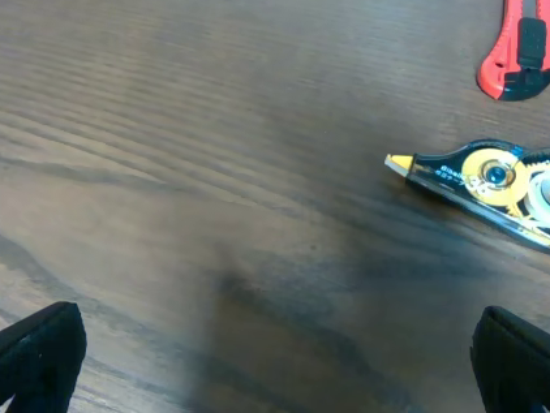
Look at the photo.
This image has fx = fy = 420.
[INFO] Wrist-cam up/down from the gripper axis toward the red utility knife: up
[INFO] the red utility knife side-to-side offset from the fingertips: 139 mm to the right
[INFO] the red utility knife observed depth: 241 mm
